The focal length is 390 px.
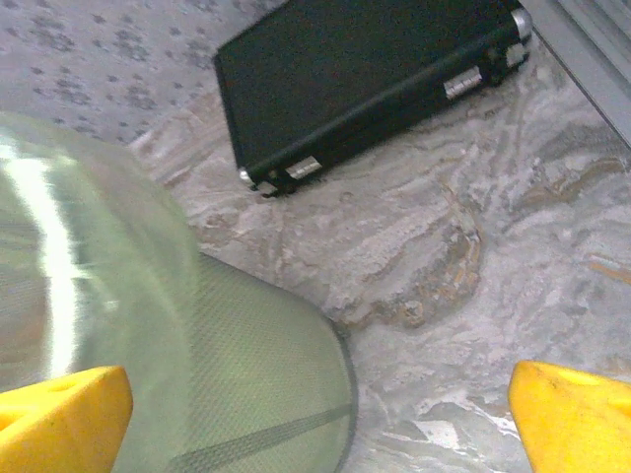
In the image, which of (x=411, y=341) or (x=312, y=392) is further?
(x=411, y=341)

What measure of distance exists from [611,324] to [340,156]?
27.0 centimetres

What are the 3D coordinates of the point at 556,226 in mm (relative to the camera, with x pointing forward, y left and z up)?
(314, -197, 9)

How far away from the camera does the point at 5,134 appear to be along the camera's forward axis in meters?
0.143

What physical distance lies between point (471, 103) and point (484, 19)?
7.6 cm

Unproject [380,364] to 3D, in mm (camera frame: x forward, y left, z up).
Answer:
(345, -57, -114)

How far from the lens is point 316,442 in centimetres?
26.6

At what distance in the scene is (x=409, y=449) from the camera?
31.6 cm

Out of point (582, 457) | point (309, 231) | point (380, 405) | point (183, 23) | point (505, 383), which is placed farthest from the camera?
point (183, 23)

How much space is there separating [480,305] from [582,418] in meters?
0.269

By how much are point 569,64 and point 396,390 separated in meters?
0.334

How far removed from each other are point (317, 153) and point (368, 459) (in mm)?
283

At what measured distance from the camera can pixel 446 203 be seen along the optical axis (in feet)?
1.181

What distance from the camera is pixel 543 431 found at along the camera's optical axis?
8.2 centimetres

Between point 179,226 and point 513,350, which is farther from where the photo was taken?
point 513,350

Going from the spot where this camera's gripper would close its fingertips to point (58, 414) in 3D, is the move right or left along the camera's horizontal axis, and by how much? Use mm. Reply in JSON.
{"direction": "left", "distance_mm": 48}

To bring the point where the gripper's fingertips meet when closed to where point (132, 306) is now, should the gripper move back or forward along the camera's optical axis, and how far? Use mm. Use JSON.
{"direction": "forward", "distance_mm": 33}

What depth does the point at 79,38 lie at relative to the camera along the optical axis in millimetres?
476

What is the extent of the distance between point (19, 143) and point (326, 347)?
0.815 feet

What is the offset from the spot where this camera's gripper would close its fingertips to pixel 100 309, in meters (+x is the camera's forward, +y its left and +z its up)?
(0.019, 0.065, 0.014)

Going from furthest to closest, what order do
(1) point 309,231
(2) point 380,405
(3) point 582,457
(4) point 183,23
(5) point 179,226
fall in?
(4) point 183,23 → (1) point 309,231 → (2) point 380,405 → (5) point 179,226 → (3) point 582,457

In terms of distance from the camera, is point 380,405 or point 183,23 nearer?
point 380,405

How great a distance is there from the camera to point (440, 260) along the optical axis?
0.348 meters

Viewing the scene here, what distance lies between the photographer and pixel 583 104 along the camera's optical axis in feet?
1.086

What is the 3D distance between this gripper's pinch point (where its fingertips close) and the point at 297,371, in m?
0.171

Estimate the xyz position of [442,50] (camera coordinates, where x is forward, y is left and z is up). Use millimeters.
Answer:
(333, -109, 163)

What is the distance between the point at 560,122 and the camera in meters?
0.335
